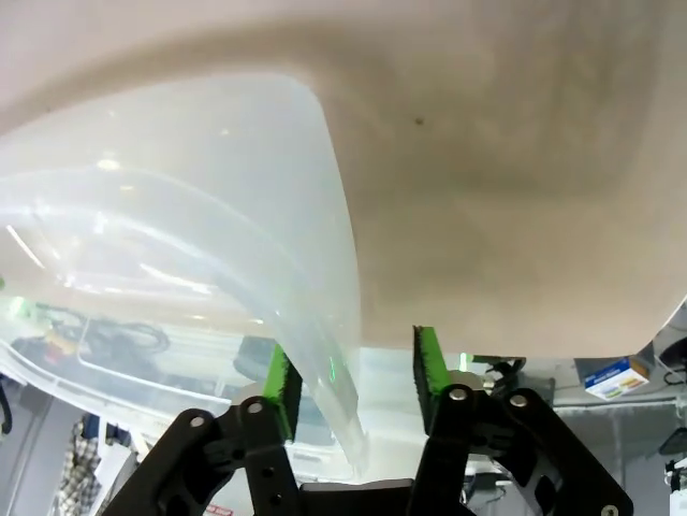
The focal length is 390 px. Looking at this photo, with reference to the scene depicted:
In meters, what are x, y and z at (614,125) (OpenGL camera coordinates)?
(0.108, 0.056, -0.122)

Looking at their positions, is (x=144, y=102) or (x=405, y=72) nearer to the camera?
(x=405, y=72)

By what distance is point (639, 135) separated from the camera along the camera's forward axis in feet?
0.397

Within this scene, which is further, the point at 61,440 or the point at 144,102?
the point at 61,440

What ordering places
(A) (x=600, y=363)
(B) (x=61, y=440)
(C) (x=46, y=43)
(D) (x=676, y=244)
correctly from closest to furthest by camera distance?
(C) (x=46, y=43), (D) (x=676, y=244), (A) (x=600, y=363), (B) (x=61, y=440)

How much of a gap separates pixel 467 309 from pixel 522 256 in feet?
0.176

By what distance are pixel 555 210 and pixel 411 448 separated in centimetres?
25.3

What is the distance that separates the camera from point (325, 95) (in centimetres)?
14.1

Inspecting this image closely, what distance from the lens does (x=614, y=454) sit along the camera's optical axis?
2.017 m

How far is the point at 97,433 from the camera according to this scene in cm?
181.3

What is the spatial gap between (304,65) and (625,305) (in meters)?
0.226

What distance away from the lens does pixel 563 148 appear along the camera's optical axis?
0.448 feet

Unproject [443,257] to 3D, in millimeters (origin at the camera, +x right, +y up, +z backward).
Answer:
(52, 5, -198)

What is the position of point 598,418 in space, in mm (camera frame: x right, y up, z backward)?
(1803, -1078, -2199)

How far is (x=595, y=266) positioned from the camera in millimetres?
180

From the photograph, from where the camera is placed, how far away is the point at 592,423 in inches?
86.62

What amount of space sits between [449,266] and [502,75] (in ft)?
0.347

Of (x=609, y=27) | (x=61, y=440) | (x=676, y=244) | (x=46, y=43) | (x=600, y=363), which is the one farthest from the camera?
(x=61, y=440)

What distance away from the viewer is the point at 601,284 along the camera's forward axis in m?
0.189

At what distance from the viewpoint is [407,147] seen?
0.502 feet

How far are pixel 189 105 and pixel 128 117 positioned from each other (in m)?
0.037

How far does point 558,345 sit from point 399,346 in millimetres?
116

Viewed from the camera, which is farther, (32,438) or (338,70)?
(32,438)
